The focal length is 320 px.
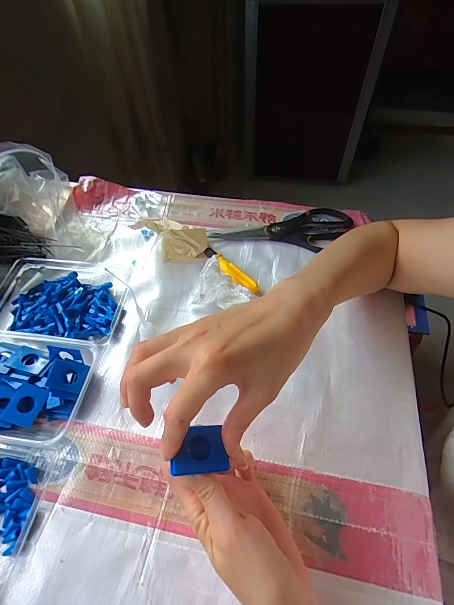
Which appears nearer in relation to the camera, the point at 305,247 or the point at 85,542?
the point at 85,542

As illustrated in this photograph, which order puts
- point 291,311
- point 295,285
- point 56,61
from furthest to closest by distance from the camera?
1. point 56,61
2. point 295,285
3. point 291,311

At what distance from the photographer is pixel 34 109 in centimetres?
123.9

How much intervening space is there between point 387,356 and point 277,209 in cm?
29.4

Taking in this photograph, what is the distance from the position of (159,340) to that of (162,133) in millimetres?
1507

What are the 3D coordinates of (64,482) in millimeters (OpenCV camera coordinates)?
(-162, 179, 319)

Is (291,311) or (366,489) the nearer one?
(291,311)

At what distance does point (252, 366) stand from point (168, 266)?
29.1cm

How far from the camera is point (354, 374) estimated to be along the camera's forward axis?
37.2 cm

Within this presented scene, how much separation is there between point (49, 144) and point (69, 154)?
0.272ft

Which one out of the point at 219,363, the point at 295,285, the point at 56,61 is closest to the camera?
the point at 219,363

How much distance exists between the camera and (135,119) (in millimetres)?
1333

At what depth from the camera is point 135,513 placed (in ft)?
0.99

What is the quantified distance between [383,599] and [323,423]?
0.14 metres

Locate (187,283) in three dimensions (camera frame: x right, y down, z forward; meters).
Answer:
(-0.056, -0.027, 0.461)

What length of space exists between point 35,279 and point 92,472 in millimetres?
273

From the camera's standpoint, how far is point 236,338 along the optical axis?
8.53 inches

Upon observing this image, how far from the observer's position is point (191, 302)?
0.43 meters

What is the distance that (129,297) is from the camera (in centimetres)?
44.6

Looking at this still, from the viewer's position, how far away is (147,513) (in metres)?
0.30

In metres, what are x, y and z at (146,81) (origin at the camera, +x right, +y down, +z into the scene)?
(-0.302, -0.830, 1.208)

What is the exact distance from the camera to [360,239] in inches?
13.89

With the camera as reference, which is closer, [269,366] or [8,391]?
[269,366]
